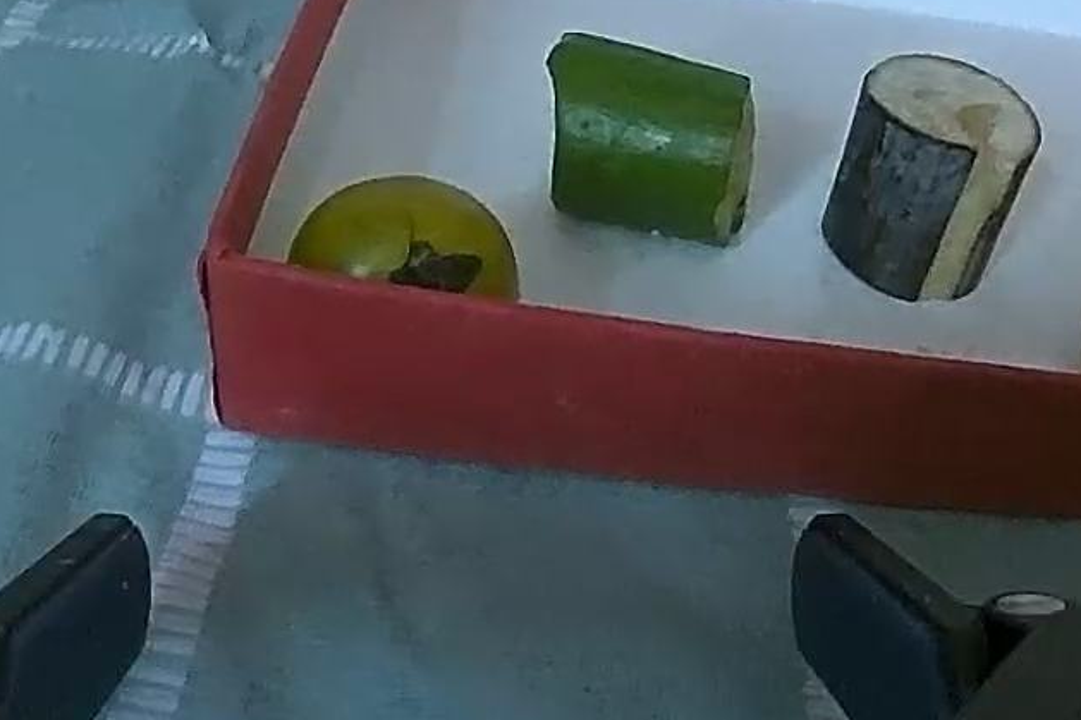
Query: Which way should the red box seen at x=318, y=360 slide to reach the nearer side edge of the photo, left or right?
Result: Left
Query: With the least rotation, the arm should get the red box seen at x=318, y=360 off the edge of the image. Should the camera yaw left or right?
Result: Right
